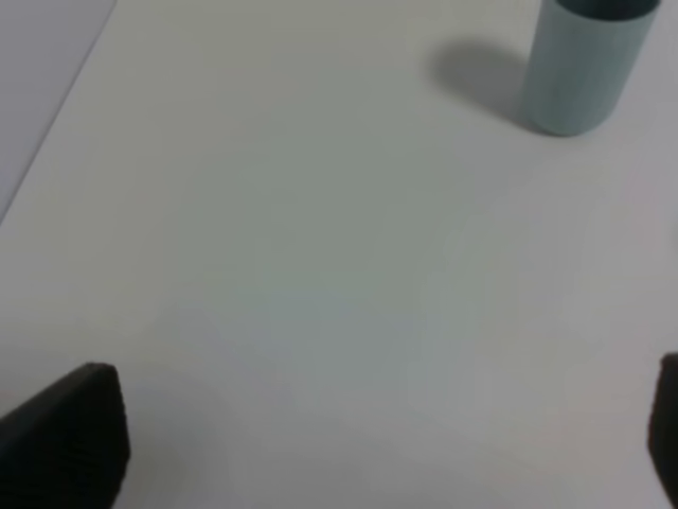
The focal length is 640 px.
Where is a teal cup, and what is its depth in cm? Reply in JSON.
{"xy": [589, 41], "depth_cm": 35.8}
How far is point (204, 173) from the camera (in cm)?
43.2
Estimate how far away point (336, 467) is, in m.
0.308
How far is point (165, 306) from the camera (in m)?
0.369
